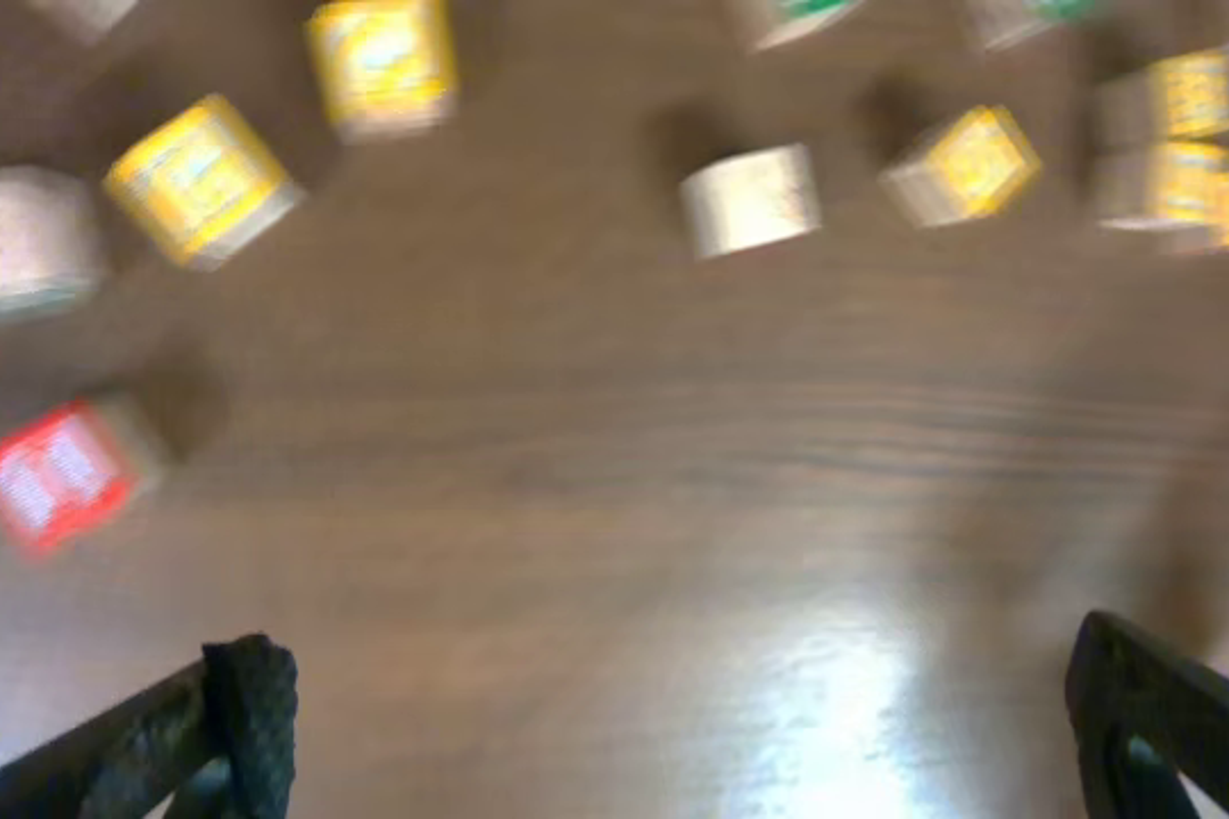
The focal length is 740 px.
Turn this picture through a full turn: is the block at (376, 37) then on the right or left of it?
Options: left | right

left

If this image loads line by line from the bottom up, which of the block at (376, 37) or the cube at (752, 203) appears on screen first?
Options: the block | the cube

the cube

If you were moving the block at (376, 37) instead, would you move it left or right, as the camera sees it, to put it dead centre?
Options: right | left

right

